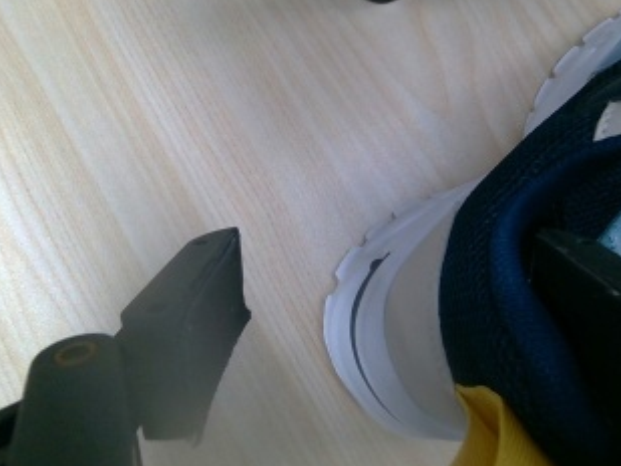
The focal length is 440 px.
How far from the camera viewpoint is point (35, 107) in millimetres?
174

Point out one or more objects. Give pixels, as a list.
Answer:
- sneaker (404, 330)

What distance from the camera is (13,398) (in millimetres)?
164

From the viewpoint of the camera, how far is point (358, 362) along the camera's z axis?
0.517 feet

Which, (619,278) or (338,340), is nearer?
(619,278)

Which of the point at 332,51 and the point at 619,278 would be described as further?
the point at 332,51

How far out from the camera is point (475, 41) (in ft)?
0.57

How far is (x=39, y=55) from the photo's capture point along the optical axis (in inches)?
6.90

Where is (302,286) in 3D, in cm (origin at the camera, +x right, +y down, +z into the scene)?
(-0.3, 2.0, 16.9)

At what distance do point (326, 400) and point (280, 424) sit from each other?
1.9 centimetres

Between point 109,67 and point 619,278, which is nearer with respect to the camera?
point 619,278

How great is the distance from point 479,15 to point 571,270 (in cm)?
14.0

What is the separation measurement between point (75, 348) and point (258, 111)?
0.12m

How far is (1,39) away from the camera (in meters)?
0.17

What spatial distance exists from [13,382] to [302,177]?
128mm

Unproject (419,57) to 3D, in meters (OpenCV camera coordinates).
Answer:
(0.044, -0.071, 0.173)

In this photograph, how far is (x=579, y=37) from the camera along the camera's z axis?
0.17m

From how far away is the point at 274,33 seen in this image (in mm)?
174
